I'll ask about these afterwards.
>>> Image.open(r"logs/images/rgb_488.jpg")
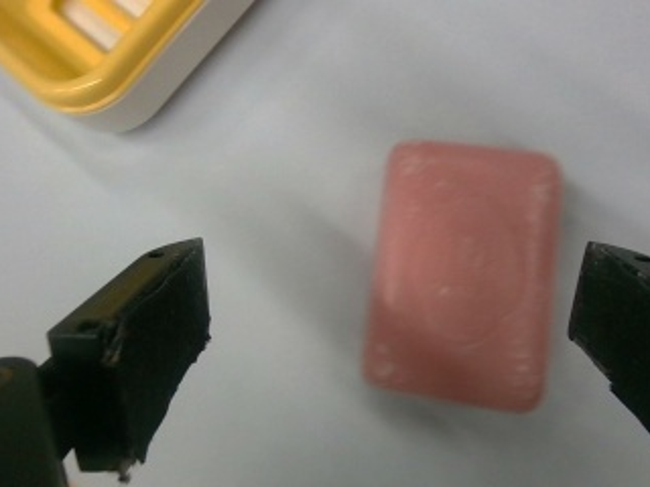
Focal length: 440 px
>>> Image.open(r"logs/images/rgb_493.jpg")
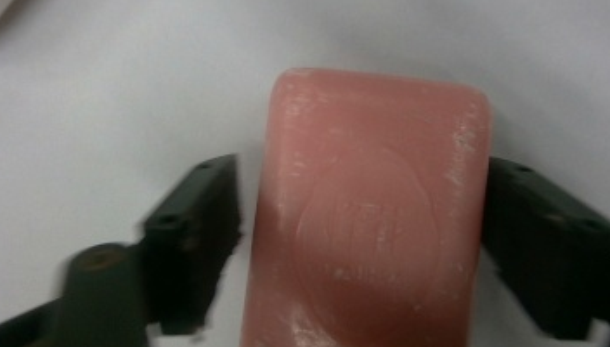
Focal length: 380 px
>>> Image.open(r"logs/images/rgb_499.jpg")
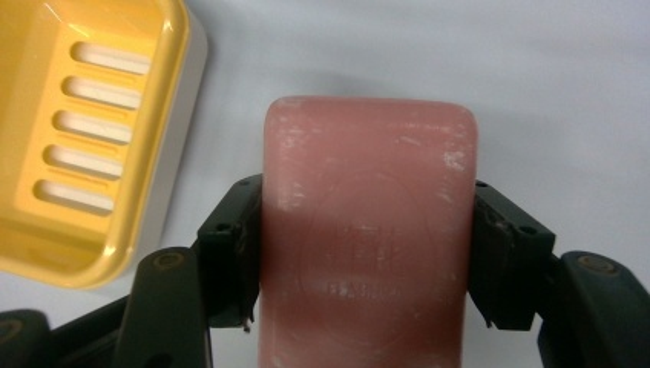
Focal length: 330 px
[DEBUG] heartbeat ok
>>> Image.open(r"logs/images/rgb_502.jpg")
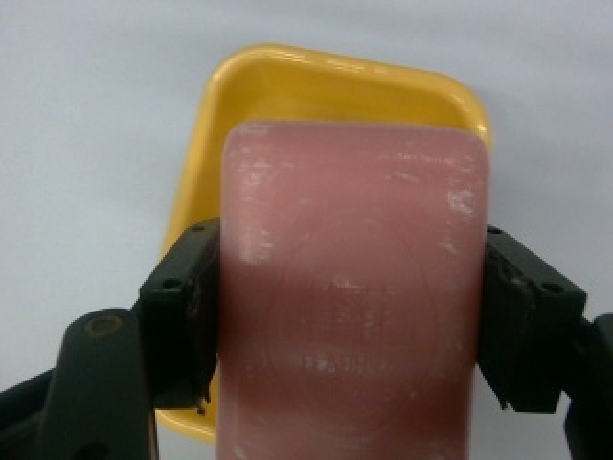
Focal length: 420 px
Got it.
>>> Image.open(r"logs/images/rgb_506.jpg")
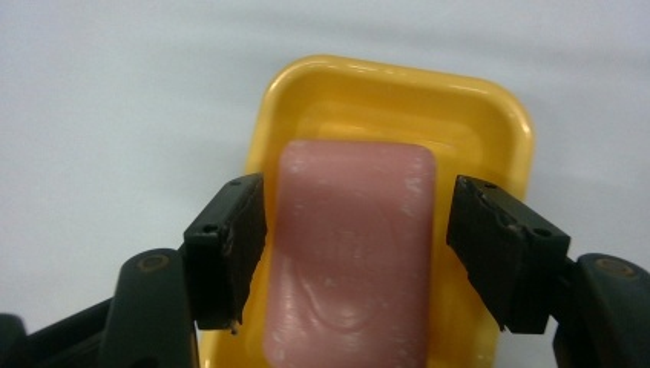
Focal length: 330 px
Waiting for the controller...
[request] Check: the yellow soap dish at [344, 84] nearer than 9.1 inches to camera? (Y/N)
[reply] Y
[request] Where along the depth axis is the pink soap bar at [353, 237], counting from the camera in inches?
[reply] approximately 3.4 inches
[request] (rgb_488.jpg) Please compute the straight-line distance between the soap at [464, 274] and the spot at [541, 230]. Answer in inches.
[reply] approximately 1.0 inches
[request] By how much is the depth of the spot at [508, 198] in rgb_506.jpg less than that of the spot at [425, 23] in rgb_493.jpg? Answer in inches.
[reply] 1.3 inches
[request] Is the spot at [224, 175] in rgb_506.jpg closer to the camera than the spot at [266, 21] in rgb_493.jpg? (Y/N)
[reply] N
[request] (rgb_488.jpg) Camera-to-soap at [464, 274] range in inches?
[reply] approximately 4.9 inches
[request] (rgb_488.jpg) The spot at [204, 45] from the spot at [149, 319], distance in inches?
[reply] approximately 4.9 inches
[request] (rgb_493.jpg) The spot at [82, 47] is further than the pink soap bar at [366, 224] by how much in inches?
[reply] approximately 2.0 inches
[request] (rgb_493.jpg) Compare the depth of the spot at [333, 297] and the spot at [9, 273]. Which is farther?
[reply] the spot at [9, 273]
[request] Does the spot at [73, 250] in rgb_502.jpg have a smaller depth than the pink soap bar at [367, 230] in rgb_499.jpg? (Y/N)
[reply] N
